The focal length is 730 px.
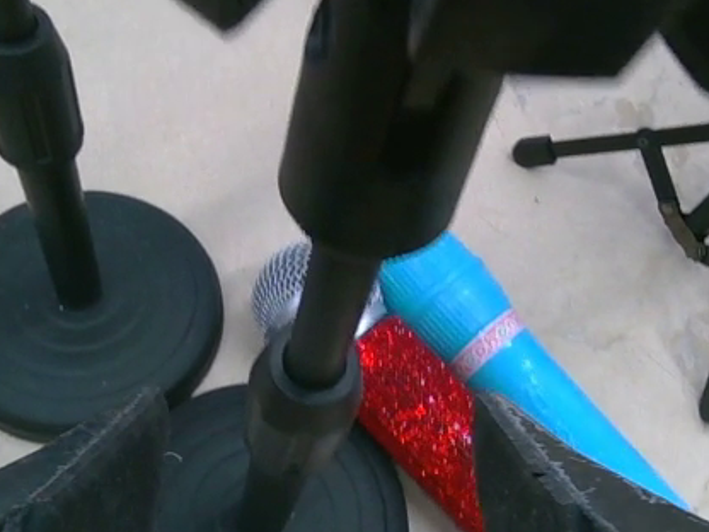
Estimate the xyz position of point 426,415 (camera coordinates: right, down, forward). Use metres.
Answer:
(0.027, 0.055, 0.268)

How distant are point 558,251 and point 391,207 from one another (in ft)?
0.939

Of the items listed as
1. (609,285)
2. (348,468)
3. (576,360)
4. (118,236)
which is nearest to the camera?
(348,468)

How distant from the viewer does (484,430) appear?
0.133m

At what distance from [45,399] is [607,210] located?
28.4 centimetres

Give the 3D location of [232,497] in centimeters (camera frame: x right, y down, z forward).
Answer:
(-4.3, 8.1, 25.5)

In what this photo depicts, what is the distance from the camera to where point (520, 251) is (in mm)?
359

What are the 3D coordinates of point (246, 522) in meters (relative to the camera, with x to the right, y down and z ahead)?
(-0.036, 0.085, 0.239)

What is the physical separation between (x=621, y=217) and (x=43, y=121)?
29.3cm

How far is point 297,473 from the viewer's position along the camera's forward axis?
7.03 inches

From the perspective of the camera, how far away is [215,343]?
0.296m

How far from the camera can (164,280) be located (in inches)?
11.69

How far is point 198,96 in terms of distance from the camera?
37.2 cm

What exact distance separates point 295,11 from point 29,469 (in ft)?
1.183

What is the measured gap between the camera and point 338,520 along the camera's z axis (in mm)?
259

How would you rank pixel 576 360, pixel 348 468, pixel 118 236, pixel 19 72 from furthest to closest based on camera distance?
pixel 576 360 → pixel 118 236 → pixel 348 468 → pixel 19 72

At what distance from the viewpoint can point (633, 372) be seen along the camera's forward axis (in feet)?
1.098

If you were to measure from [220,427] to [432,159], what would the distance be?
0.202 m

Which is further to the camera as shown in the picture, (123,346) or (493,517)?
(123,346)

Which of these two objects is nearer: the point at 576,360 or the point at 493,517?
the point at 493,517

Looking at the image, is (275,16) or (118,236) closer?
(118,236)

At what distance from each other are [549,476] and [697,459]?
0.259 meters

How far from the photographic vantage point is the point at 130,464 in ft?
0.403
